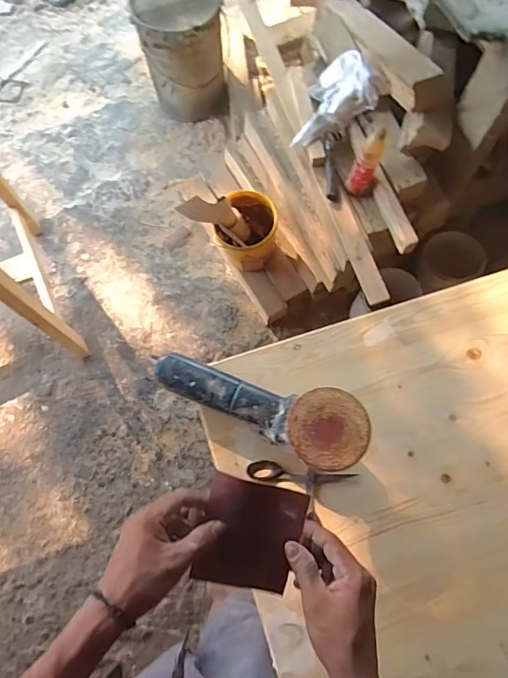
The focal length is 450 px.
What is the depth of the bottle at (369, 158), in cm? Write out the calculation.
Edge pixels: (379, 128), (356, 197)
True size ≈ 17.6 cm
Apparent size = √((379 − 356)² + (197 − 128)²) = 73 px
Depth = focal length × true size ÷ apparent size = 450 × 17.6 ÷ 73 = 108.5 cm
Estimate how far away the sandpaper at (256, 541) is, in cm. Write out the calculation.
Edge pixels: (262, 484), (238, 587)
True size ≈ 10.9 cm
Apparent size = √((262 − 238)² + (587 − 484)²) = 106 px
Depth = focal length × true size ÷ apparent size = 450 × 10.9 ÷ 106 = 46.3 cm
